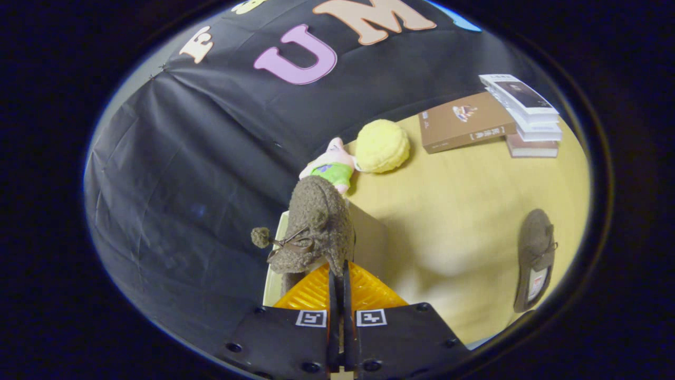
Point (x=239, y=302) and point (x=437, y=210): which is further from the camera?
Point (x=239, y=302)

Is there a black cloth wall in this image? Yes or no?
Yes

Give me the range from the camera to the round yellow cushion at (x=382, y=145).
About 41.5 cm

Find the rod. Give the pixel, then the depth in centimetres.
I can't spot any rod.

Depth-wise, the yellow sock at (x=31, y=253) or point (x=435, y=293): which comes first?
I can't find the yellow sock in this picture.

